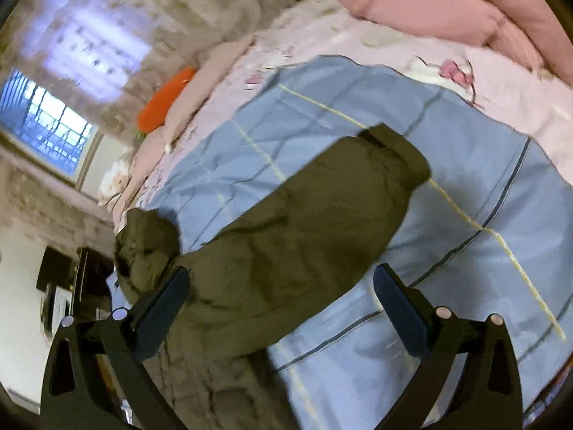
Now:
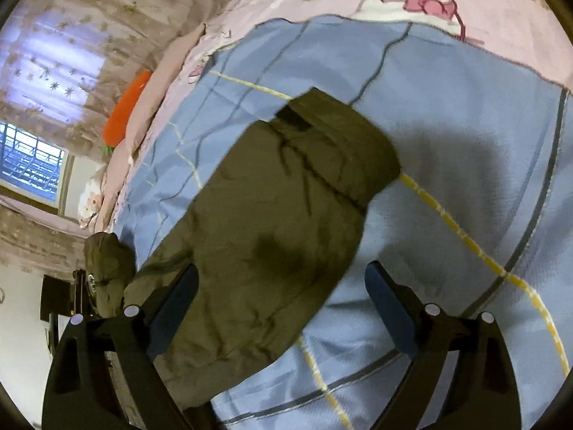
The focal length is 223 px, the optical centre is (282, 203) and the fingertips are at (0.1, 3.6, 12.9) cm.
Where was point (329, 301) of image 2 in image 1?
[389, 246]
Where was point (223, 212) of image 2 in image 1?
[321, 189]
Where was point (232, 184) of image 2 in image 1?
[329, 172]
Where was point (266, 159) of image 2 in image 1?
[358, 161]
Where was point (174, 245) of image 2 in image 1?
[264, 213]
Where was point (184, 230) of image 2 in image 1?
[277, 202]
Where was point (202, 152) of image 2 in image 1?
[284, 148]
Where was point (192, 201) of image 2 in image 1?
[284, 182]
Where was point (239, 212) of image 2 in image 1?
[336, 190]
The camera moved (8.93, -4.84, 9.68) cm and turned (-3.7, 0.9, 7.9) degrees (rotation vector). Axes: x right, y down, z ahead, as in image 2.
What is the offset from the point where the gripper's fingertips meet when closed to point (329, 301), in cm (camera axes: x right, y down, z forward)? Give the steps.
Same point in image 1: (389, 246)
Lens distortion: significant, but it mostly cancels in the depth
With the camera's turn undone = (389, 246) rotated by (3.7, -0.9, -7.9) degrees = (388, 216)
Parallax in y = 216 - 301 = -85 px
Pixels from centre = 216 - 203 = 13 px
Depth = (focal length * move down - pixels from centre * move ahead) / parallax = (223 * (-4.84) - 13 * 9.68) / (-85) = (-1079.32 - 125.84) / (-85) = -1205.16 / (-85) = 14.2 cm
Right of the camera: about 3.2 cm
Down from the camera: about 6.8 cm
Offset = (right, down, depth) - fingertips = (3.2, 6.8, 14.2) - (0.1, 3.6, 12.9) = (3.1, 3.2, 1.3) cm
Would closing now pinch that exact spot? no
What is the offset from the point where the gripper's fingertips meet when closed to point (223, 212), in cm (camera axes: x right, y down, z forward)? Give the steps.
Same point in image 1: (321, 189)
Lens distortion: small
With the camera's turn undone = (321, 189) rotated by (3.7, -0.9, -7.9) degrees = (314, 170)
Parallax in x = 314 - 223 = 91 px
Pixels from centre = 314 - 282 = 32 px
Depth = (focal length * move right - pixels from centre * move ahead) / parallax = (223 * 8.93 - 32 * 9.68) / 91 = (1991.39 - 309.76) / 91 = 1681.63 / 91 = 18.5 cm
Right of the camera = (x - centre x) * depth / focal length = (223 - 282) * 18.5 / 223 = -4.9 cm
Down from the camera = (y - centre y) * depth / focal length = (212 - 203) * 18.5 / 223 = 0.7 cm
Offset = (right, down, depth) - fingertips = (-4.9, 0.7, 18.5) - (0.1, 3.6, 12.9) = (-5.0, -2.9, 5.6) cm
Would closing now pinch that exact spot? no
